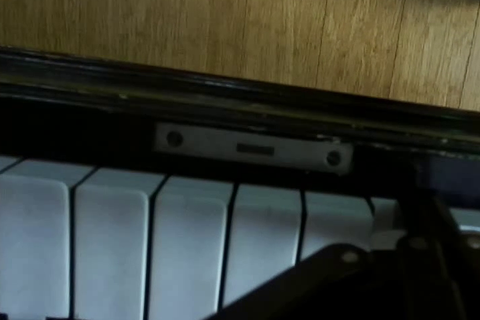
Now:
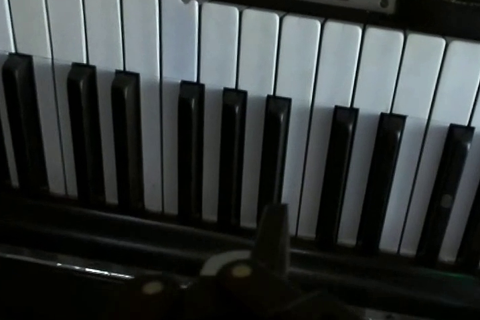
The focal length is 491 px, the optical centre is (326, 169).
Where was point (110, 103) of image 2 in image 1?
out of view
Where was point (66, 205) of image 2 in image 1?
out of view
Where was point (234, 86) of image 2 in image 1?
[67, 313]
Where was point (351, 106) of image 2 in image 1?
out of view
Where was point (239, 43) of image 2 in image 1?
[73, 240]
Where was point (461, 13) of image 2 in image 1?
[454, 171]
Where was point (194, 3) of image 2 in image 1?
out of view
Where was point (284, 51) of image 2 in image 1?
[162, 252]
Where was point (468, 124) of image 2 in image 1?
out of view
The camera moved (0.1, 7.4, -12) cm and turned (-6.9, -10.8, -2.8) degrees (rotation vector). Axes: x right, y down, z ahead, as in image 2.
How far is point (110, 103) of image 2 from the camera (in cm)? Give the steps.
In image 1: out of view, so can't triangulate
Estimated depth ≈ 31.1 cm
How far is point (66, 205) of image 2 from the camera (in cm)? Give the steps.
In image 1: out of view, so can't triangulate
Estimated depth ≈ 33.8 cm
